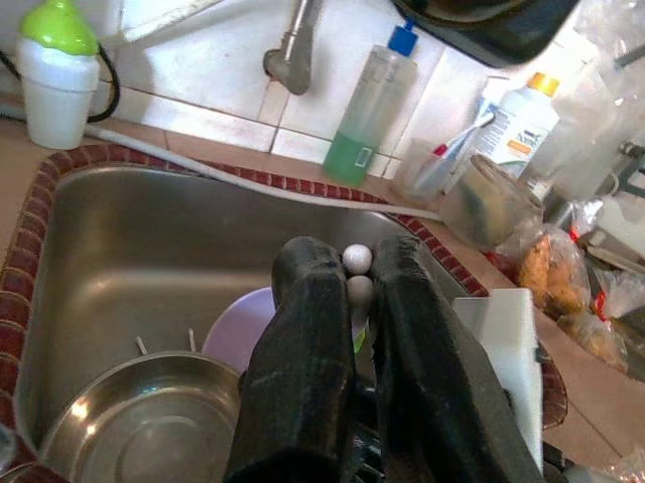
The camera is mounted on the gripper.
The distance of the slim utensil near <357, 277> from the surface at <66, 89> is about 13.2 inches.
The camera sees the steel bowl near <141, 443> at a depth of 11.9 inches.
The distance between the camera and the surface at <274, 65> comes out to 18.1 inches.
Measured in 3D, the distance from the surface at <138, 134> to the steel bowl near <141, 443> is 12.0 inches.
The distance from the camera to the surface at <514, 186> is 21.1 inches.
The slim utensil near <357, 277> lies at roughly 3.8 inches from the camera.
